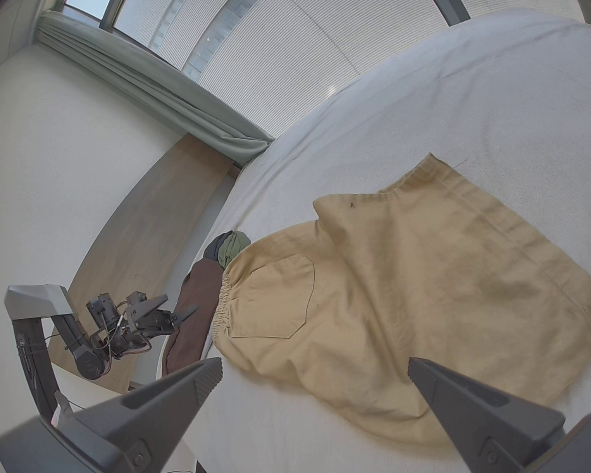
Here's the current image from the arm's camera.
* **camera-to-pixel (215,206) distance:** 1.223 metres.
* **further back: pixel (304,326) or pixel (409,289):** Pixel (304,326).
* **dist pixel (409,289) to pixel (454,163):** 0.169 metres.
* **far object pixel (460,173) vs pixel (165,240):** Pixel (165,240).
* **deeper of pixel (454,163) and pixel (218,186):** Pixel (218,186).
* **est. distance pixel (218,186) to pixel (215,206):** 0.154 metres.
